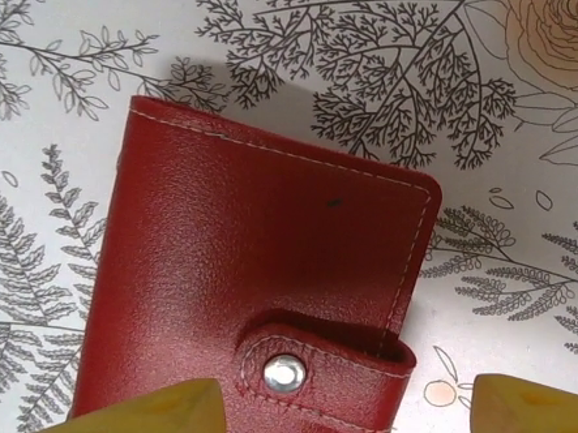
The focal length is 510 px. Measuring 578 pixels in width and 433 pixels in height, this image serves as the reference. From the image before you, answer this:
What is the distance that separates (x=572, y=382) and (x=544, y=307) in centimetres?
2.3

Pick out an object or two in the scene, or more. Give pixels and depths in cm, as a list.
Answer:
- card holder (260, 258): 11.5 cm

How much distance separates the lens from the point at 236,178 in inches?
4.45

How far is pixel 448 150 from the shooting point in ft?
0.400

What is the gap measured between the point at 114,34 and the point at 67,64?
0.015 m

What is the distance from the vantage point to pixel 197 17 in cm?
12.7

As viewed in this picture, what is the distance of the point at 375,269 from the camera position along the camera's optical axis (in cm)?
11.3

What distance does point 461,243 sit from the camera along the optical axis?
0.413ft

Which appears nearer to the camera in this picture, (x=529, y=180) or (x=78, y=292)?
(x=529, y=180)

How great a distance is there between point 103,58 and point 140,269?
0.056m

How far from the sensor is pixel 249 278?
0.116 m

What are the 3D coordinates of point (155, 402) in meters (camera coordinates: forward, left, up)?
(0.083, 0.021, -0.029)

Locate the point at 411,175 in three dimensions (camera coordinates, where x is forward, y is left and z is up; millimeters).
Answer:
(109, -27, 9)

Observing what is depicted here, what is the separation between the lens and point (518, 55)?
11.5 cm

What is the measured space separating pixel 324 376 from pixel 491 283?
0.049m

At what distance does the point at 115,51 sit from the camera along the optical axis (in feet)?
0.436

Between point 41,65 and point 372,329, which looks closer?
point 372,329
